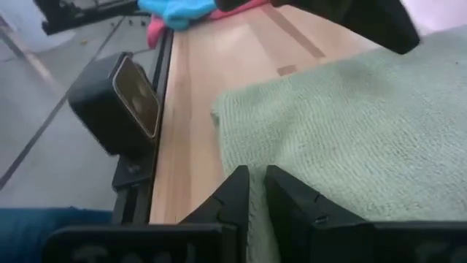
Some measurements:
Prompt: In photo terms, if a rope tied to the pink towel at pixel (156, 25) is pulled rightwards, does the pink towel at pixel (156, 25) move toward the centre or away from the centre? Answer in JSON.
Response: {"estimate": "toward the centre"}

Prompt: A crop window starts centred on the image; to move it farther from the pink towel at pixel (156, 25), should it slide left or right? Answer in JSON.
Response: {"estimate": "right"}

